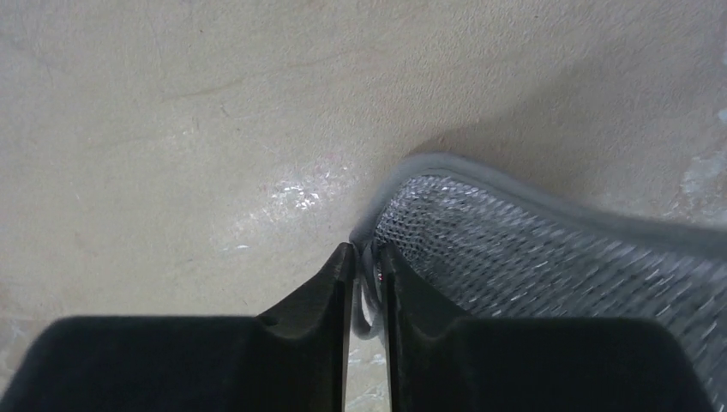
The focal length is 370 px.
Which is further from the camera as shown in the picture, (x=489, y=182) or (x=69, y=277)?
(x=69, y=277)

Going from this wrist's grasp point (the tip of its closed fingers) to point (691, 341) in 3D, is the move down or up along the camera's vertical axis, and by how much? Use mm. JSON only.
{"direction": "down", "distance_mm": 19}

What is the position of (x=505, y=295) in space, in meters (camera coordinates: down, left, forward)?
(0.032, -0.050, 0.139)

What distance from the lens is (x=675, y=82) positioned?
4.47 inches

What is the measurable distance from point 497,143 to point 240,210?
10.9 cm

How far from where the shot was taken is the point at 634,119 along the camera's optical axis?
0.391 ft

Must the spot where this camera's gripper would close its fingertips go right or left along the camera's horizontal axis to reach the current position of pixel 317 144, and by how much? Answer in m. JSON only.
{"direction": "left", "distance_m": 0.019}

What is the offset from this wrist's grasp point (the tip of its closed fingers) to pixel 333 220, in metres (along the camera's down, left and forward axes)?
(-0.022, 0.013, 0.007)

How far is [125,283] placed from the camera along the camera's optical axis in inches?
7.65

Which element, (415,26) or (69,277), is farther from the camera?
(69,277)

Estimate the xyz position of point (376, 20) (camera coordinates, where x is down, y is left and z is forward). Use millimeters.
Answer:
(-65, -2, 125)

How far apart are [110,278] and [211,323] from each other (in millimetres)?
205

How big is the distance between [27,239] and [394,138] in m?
0.208

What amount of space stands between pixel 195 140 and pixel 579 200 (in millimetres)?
152

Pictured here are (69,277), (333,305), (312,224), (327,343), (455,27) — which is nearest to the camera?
(327,343)

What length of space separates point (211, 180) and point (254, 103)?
0.041m

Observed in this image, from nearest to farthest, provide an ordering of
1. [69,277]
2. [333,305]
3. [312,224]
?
[333,305]
[312,224]
[69,277]

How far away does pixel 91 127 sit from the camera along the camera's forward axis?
16.5 cm

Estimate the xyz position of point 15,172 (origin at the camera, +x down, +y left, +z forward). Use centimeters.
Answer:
(-2.0, 17.8, 18.4)

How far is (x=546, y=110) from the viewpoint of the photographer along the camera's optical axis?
124mm

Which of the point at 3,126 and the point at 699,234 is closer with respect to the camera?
the point at 699,234

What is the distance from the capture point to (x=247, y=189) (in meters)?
0.159

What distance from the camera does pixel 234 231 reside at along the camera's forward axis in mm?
168

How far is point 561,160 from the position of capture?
12.8cm

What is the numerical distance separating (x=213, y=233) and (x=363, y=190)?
0.076 m

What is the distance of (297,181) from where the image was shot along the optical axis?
0.500 ft

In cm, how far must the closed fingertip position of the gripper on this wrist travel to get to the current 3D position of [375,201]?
3.0
